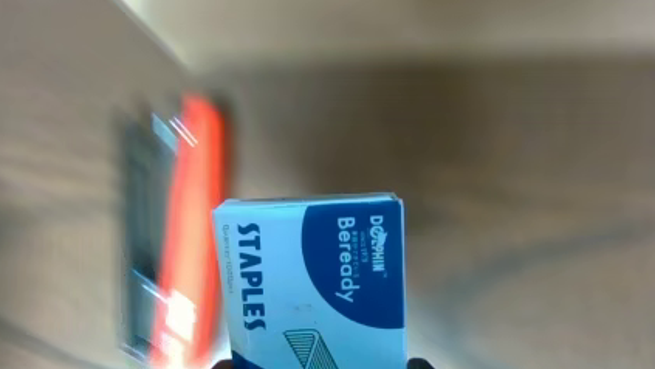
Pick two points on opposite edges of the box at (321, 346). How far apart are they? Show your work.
Real size ≈ 2.8 cm
Edges: (232, 351), (405, 343)
Apparent size = √((405 - 232)² + (351 - 343)²) = 173 px
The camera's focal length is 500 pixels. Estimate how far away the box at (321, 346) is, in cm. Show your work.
Distance = focal length · real size / apparent size = 500 · 2.8 / 173 = 8.1 cm
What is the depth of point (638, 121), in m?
0.197
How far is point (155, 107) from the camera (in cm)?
21.7
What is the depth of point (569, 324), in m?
0.194
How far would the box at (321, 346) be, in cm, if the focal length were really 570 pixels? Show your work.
Distance = focal length · real size / apparent size = 570 · 2.8 / 173 = 9.2 cm
